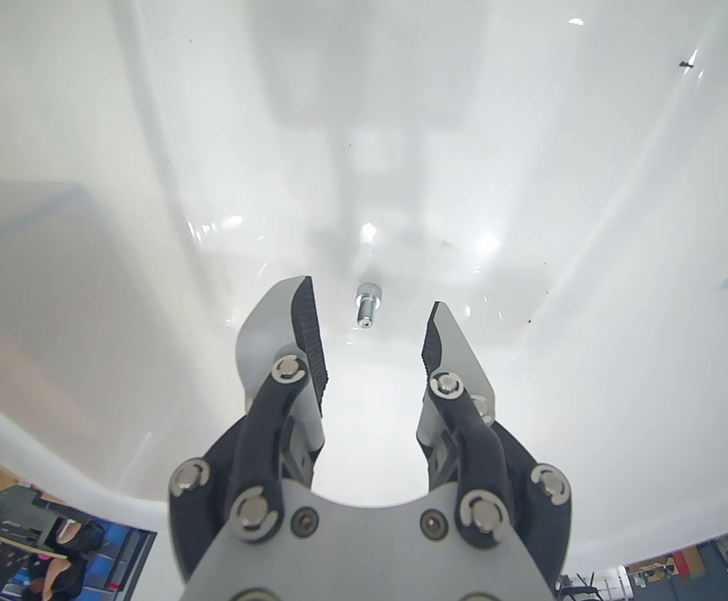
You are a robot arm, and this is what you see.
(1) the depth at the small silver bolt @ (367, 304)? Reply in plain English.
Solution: I'd estimate 5.6 inches.
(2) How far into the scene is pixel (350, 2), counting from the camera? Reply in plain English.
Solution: It's 3.3 inches away.
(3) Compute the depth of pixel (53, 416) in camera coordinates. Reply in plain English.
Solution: It's roughly 3.7 inches from the lens.
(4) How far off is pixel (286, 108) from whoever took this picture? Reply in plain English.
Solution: About 4.0 inches.
